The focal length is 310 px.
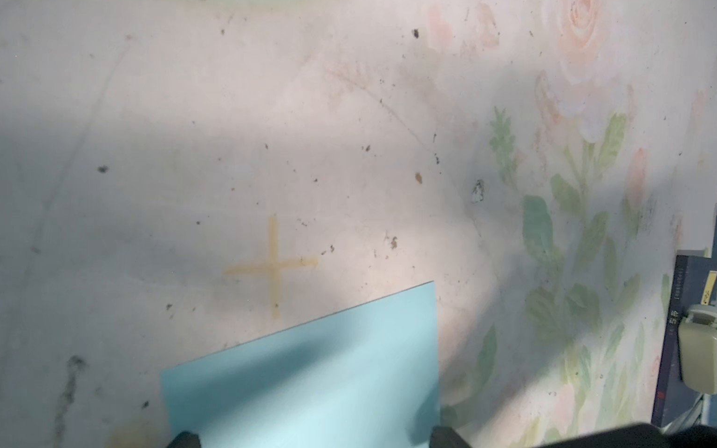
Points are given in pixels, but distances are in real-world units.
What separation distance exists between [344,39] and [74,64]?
79 millimetres

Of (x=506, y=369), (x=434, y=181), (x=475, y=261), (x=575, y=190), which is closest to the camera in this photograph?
(x=434, y=181)

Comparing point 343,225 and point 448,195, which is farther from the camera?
point 448,195

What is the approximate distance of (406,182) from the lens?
13.4cm

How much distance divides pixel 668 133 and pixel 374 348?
36.3cm

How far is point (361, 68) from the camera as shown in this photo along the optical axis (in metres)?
0.118

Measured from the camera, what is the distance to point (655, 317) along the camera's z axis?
365 mm

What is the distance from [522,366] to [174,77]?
0.747 ft

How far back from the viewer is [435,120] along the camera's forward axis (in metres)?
0.143

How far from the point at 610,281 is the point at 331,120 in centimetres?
28.2

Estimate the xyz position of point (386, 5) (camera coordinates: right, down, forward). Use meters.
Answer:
(0.009, -0.073, 0.124)

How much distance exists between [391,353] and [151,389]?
91mm

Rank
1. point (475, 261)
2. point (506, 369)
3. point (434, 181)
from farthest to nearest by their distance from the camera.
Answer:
point (506, 369), point (475, 261), point (434, 181)

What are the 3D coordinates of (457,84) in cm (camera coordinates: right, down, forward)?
(4.2, -5.6, 15.1)

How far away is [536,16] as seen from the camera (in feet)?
0.614

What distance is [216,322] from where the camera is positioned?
8.7cm

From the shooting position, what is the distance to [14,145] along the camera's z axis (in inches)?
2.37

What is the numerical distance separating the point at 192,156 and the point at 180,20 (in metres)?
0.032

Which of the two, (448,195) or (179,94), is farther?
(448,195)

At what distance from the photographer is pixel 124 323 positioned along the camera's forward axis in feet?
0.238

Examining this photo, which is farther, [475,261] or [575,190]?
[575,190]

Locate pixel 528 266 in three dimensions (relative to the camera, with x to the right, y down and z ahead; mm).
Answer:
(99, 25, 199)

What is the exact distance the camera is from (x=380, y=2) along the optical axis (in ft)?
0.402
